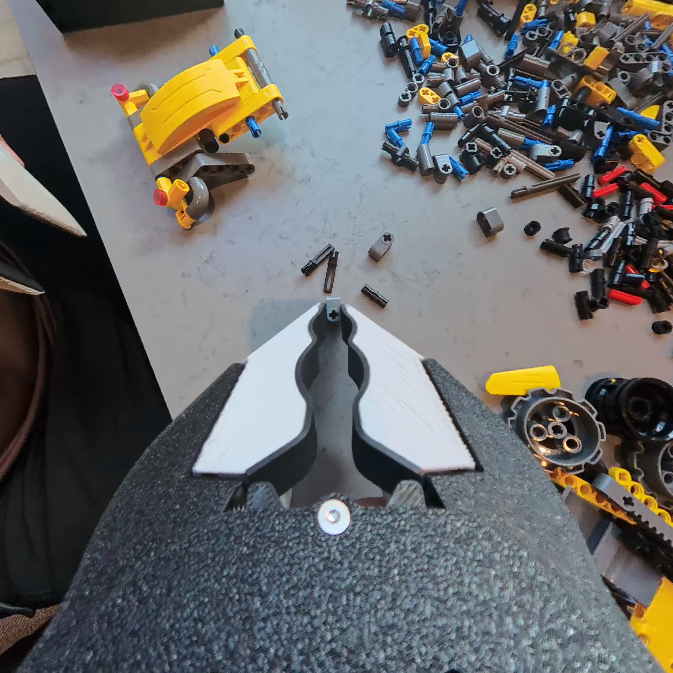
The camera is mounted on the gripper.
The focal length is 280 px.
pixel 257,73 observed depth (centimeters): 14.4
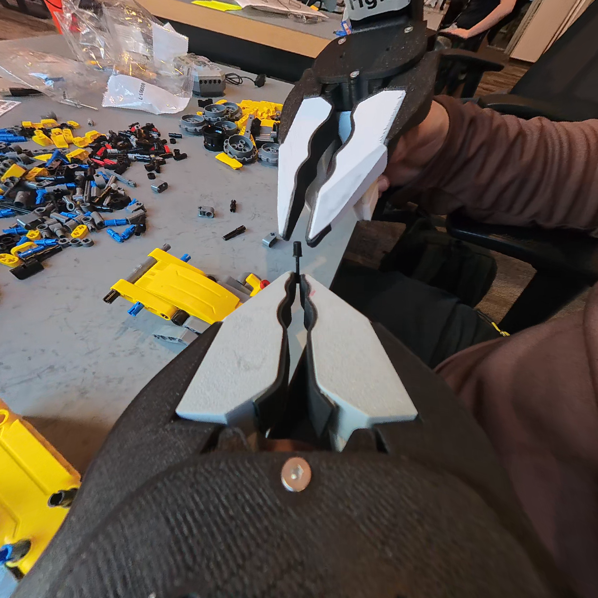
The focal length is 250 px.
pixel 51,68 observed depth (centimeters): 31.8
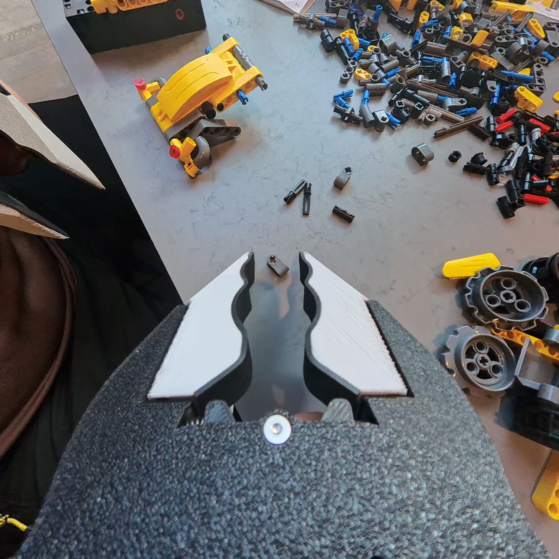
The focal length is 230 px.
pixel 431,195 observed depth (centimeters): 17.3
